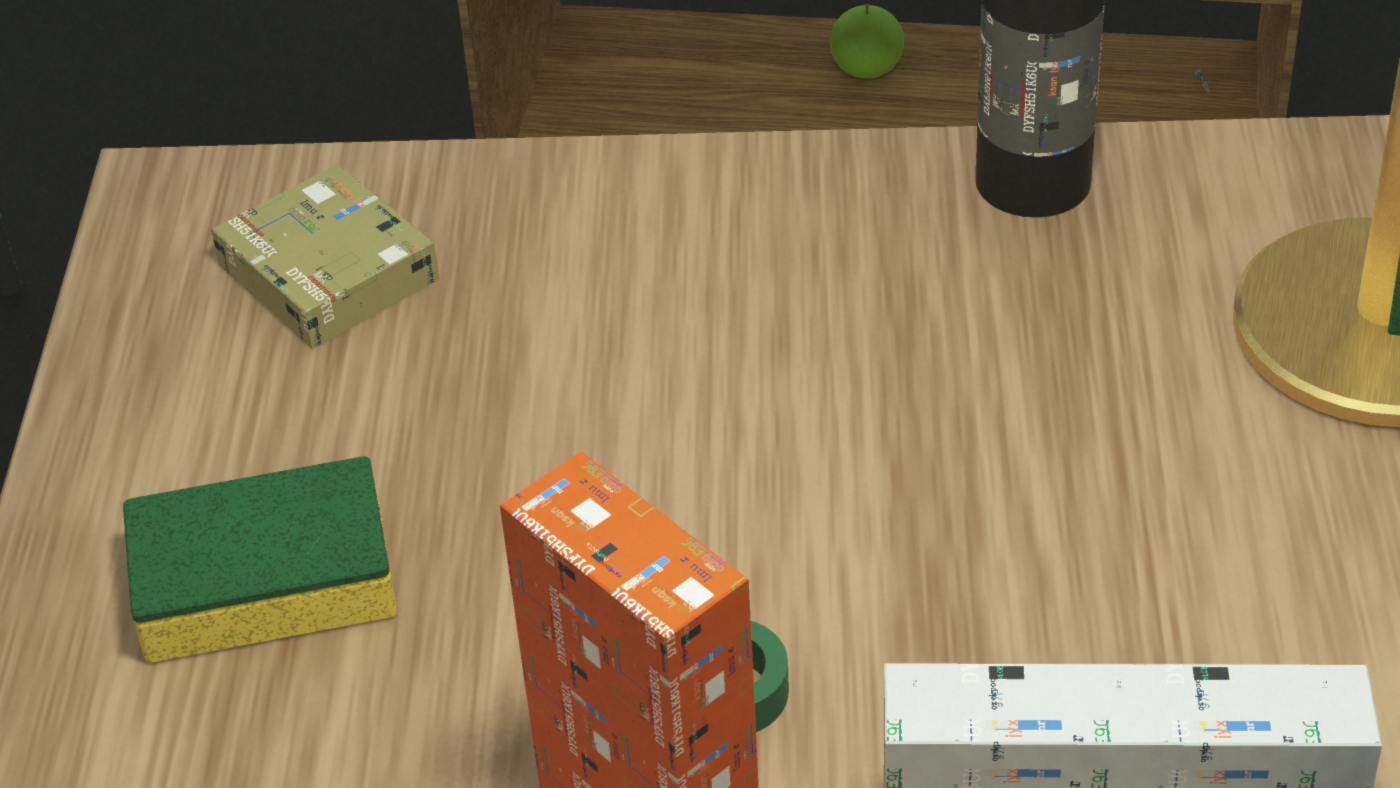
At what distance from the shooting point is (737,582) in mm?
929

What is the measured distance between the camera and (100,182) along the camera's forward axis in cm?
139.3

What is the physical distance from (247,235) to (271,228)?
0.041 feet

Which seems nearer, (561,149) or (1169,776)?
(1169,776)

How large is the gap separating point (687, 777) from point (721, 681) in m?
0.044

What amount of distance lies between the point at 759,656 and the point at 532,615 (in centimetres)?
15.5

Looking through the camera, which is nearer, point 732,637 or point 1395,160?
point 732,637

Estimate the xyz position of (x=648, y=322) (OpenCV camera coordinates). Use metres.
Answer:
(-0.026, -0.035, 1.293)

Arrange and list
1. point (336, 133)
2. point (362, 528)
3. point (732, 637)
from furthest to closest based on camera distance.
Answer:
point (336, 133) > point (362, 528) > point (732, 637)

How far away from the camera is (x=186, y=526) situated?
115.9 centimetres

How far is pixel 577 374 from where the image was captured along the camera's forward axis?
4.159 feet

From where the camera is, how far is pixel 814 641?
1.137 m

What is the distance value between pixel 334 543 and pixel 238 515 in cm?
4.9

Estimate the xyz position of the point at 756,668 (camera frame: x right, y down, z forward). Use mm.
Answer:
(24, 118, 1125)

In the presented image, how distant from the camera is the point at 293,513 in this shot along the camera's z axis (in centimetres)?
116.1

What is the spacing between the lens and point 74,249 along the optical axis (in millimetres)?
1354

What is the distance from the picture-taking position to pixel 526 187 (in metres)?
1.374
